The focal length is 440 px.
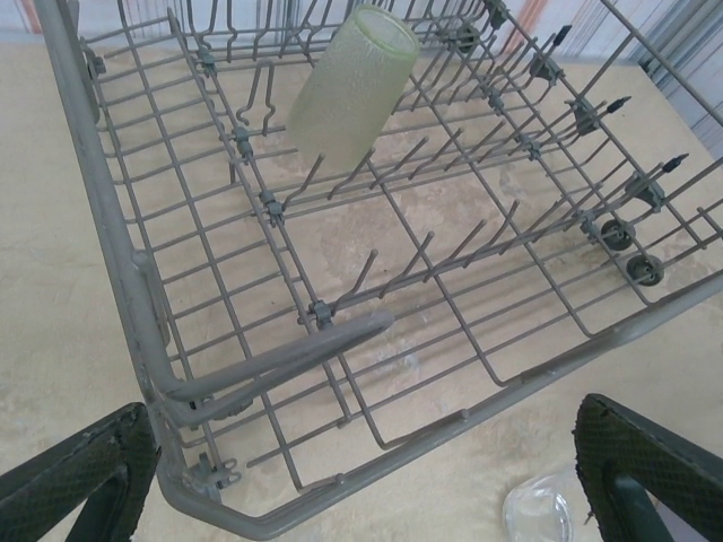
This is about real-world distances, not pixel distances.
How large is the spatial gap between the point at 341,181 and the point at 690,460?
40.7cm

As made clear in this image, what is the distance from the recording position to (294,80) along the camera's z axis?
0.51 metres

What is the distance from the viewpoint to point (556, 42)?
0.48 meters

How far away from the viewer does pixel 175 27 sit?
44.1 cm

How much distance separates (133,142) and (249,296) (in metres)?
0.19

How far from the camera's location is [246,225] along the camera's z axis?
396 millimetres

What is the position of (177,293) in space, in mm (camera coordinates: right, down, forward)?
(-143, 20, 352)

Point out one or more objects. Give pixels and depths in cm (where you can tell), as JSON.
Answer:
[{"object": "yellow-green cup", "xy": [350, 85], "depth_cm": 33.3}, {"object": "rack", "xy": [123, 282], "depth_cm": 10.9}, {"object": "clear cup", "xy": [548, 514]}]

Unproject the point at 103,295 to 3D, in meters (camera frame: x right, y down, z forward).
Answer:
(-0.198, 0.021, 0.340)

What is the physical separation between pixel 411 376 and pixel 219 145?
28.5 centimetres

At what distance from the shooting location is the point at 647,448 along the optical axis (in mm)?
70

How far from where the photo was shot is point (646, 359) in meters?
0.43

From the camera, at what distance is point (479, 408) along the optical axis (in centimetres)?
20.2

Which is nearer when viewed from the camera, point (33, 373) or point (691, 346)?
point (33, 373)

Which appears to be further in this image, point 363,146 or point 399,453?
point 363,146

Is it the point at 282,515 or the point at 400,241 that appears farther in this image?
the point at 400,241

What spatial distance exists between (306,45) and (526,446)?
488mm

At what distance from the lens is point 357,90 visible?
33.5cm
